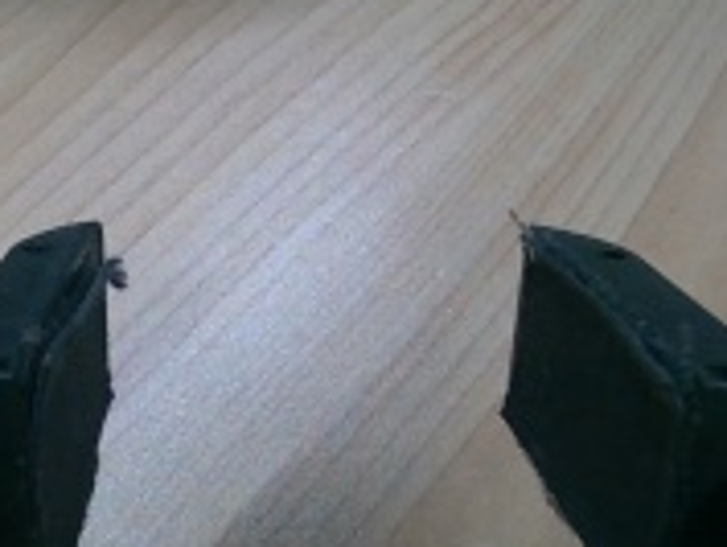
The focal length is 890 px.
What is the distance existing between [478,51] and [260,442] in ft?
0.30

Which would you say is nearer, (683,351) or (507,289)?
(683,351)

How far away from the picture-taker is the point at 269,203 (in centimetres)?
16.0

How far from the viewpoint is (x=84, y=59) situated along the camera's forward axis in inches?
7.01

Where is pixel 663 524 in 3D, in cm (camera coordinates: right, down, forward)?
(2.4, 2.0, 7.8)

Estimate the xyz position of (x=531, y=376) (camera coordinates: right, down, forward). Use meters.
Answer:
(0.017, 0.011, 0.100)

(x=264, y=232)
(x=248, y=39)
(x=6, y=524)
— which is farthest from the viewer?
(x=248, y=39)

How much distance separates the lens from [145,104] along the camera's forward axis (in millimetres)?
172

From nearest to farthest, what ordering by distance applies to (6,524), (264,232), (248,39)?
(6,524)
(264,232)
(248,39)

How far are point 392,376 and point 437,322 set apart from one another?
0.040ft

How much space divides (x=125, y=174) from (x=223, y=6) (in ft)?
0.16

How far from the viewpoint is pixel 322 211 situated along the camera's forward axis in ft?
0.53

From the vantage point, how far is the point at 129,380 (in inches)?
5.56

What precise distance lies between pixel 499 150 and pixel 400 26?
3.7cm

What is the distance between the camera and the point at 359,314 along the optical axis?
0.490 feet

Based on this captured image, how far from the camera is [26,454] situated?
70 millimetres

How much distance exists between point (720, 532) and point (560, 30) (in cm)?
12.8

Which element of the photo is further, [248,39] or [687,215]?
[248,39]

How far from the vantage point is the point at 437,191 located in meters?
0.16

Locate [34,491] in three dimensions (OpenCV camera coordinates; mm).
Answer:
(-27, 18, 72)

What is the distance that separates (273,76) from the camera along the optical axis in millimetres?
177

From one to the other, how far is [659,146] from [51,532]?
5.19 inches

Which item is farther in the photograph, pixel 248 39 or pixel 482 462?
pixel 248 39
